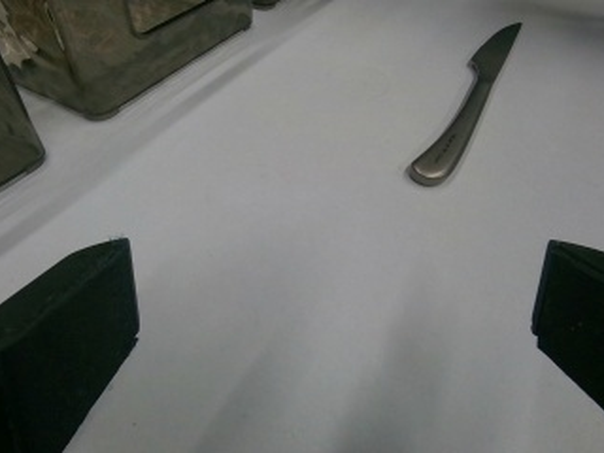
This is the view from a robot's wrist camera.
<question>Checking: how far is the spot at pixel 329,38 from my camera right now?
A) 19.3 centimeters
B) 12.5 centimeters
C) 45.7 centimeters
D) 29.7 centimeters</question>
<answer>D) 29.7 centimeters</answer>
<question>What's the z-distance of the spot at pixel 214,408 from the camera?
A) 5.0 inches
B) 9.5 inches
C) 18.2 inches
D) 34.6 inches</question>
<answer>A) 5.0 inches</answer>
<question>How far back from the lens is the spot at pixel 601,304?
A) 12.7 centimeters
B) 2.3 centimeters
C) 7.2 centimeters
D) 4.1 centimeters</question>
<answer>C) 7.2 centimeters</answer>
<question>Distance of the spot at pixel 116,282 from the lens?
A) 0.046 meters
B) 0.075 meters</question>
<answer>B) 0.075 meters</answer>
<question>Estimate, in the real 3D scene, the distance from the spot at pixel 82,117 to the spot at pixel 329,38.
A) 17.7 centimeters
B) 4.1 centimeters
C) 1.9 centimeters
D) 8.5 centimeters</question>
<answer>A) 17.7 centimeters</answer>
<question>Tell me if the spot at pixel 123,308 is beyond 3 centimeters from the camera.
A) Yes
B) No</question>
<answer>A) Yes</answer>
